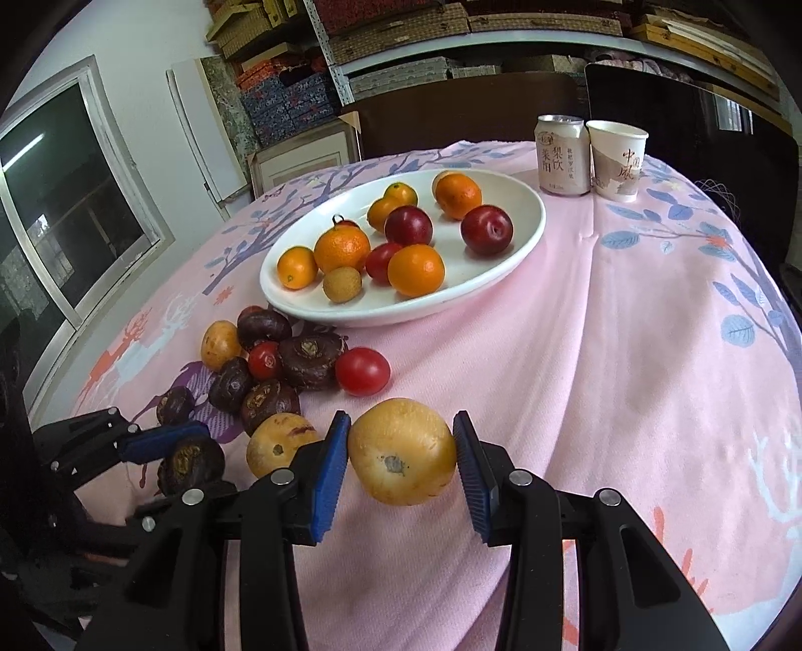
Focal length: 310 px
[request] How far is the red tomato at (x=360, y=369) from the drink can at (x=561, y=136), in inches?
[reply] Looks like 12.0 inches.
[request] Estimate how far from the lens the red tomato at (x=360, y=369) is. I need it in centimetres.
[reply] Approximately 16.5 centimetres.
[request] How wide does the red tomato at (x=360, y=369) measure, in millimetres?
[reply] 30 millimetres, roughly.
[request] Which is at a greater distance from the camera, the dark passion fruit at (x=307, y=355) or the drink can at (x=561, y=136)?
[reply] The drink can is the more distant one.
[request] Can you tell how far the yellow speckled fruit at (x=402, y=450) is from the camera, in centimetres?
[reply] The camera is 10.2 centimetres from the yellow speckled fruit at (x=402, y=450).
